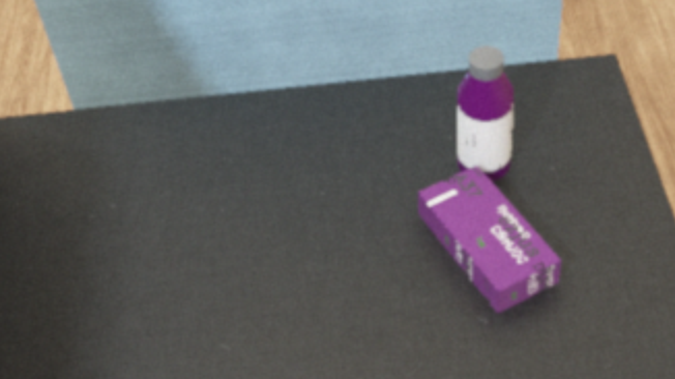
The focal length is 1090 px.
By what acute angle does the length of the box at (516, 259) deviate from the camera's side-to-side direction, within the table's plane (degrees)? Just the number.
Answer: 62
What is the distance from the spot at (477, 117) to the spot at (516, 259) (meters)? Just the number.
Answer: 0.132
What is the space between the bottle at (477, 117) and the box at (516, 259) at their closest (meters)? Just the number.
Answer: 0.008
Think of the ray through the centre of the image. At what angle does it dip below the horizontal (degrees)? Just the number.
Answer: 48
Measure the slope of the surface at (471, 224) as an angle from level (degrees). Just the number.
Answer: 0
